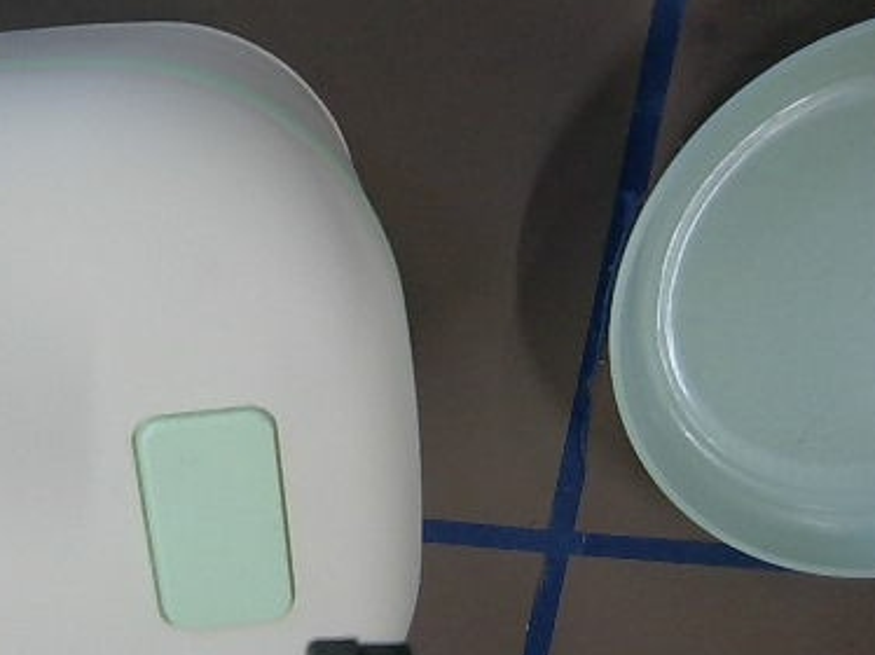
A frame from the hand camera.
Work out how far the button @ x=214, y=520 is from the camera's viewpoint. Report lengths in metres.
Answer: From the viewpoint of this photo, the button @ x=214, y=520 is 0.197 metres away.
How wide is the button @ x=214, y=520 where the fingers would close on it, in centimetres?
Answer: A gripper closing on the button @ x=214, y=520 needs an opening of about 2.6 centimetres.
